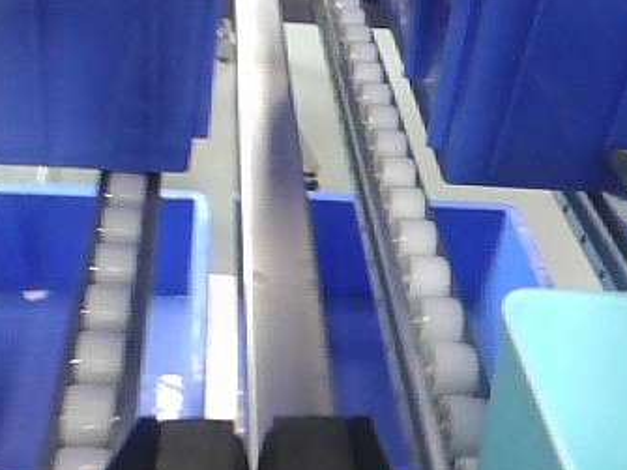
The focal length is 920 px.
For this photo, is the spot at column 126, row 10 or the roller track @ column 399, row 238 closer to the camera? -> The spot at column 126, row 10.
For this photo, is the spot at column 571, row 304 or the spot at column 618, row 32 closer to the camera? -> The spot at column 571, row 304.
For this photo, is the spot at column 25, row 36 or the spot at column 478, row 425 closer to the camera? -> The spot at column 478, row 425.
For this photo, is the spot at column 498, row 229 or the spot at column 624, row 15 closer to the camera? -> The spot at column 624, row 15.
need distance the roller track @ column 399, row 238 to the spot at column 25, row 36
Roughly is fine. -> 10 inches.
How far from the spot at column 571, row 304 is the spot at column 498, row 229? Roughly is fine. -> 42 inches.
